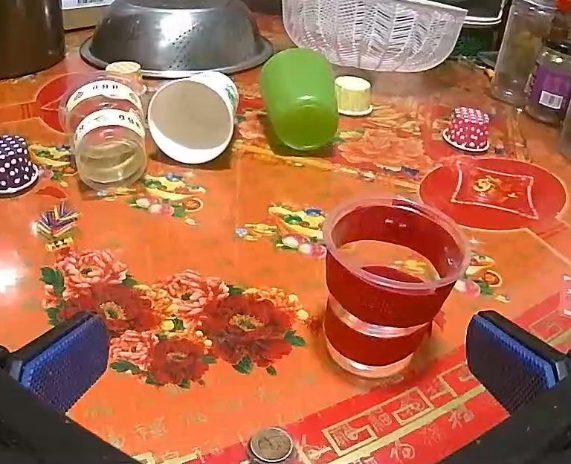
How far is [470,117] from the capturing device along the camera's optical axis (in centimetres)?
51.5

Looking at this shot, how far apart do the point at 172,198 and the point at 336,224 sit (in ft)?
0.573

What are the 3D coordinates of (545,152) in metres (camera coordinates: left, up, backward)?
(-0.280, 0.081, -0.547)

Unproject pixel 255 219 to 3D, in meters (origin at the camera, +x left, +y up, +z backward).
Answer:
(0.022, 0.009, -0.400)

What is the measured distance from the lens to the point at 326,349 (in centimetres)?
30.7

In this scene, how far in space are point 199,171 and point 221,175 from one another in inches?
0.75

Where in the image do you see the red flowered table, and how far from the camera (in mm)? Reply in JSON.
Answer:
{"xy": [153, 257], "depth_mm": 356}

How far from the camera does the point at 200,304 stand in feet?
1.069

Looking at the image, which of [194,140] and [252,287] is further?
[194,140]

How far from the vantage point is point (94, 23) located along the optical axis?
74.6 centimetres

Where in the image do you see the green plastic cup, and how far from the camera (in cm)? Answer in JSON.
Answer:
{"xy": [299, 99], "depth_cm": 45.4}

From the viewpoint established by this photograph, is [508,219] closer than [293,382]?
No

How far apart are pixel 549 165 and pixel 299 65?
10.83 inches

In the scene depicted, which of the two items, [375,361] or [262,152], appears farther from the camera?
[262,152]

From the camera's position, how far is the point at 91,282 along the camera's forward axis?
1.084 ft

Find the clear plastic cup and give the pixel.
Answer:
[387,283]

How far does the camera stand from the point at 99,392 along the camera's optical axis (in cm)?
26.6

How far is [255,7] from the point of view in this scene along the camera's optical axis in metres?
0.854

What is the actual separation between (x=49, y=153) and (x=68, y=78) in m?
0.182

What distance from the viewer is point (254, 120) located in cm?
53.0
